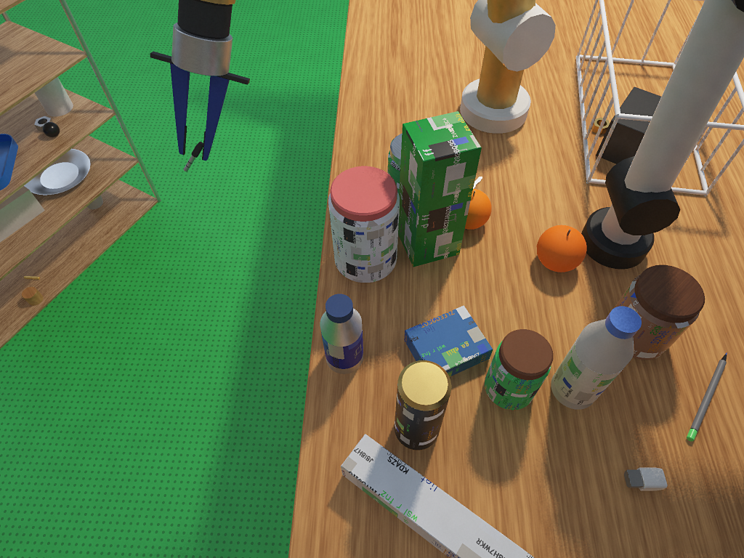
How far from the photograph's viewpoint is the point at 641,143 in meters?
0.64

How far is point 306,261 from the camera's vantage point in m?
1.68

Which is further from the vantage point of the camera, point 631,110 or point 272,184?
point 272,184

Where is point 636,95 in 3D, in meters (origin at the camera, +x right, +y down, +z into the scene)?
(0.424, -0.295, 0.874)

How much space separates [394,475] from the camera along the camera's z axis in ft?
1.90

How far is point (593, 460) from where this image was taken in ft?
2.04

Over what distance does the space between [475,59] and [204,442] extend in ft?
3.56

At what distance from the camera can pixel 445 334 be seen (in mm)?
683

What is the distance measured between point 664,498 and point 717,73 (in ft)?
1.47

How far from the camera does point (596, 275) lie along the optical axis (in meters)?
0.77

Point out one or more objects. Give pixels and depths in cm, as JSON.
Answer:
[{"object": "pen", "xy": [707, 399], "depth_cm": 65.4}, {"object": "bottle", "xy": [596, 358], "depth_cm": 56.0}]

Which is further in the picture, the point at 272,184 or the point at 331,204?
the point at 272,184

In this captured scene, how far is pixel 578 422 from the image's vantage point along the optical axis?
2.122ft

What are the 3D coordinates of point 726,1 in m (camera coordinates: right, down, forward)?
(0.313, -0.245, 0.480)

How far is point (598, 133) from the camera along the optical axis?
2.758ft

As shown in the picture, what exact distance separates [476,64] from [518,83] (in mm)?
187

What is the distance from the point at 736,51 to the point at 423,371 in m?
0.42
